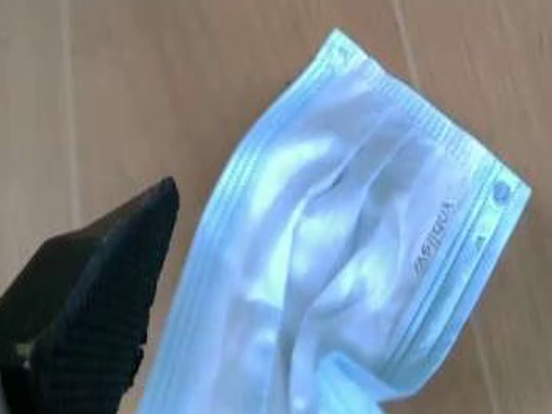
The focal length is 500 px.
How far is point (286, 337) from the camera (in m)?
0.19
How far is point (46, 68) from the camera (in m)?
0.23
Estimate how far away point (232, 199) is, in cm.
19.7
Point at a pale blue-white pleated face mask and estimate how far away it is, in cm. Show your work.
Position in the image: (361, 217)
Edges: (180, 282), (437, 366)
Size in pixels = √((437 − 180)² + (366 − 282)²) = 270 px
Real size ≈ 10.0 cm
Distance = focal length × real size ÷ size in pixels = 500 × 10.0 ÷ 270 = 18.5 cm
